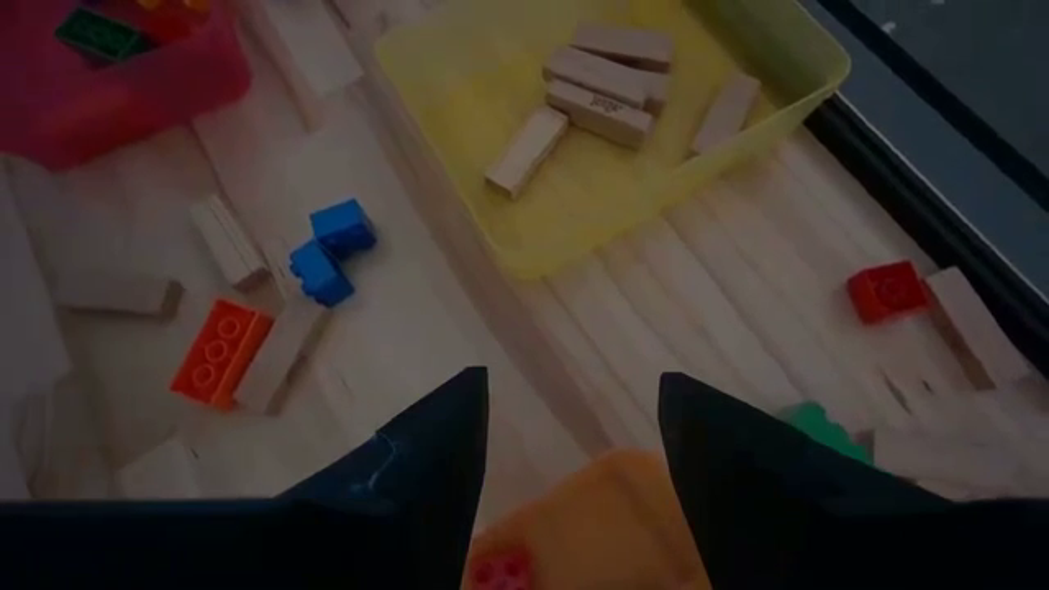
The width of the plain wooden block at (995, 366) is 3.0 cm.
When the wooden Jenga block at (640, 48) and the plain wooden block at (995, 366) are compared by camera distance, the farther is the wooden Jenga block.
